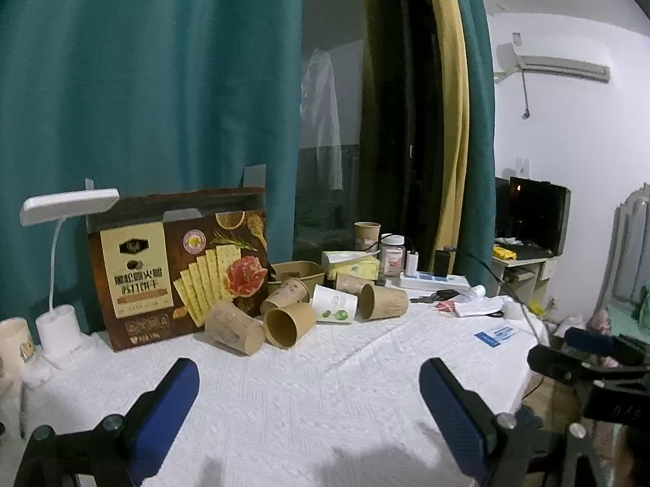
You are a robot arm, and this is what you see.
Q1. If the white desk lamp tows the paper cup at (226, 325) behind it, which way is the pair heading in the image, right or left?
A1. left

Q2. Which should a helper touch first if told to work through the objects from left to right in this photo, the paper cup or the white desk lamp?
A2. the white desk lamp

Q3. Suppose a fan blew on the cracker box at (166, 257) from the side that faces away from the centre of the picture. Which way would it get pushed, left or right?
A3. right

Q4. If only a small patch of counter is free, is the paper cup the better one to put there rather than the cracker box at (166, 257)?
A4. yes

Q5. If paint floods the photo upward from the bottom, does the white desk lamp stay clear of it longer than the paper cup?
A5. yes

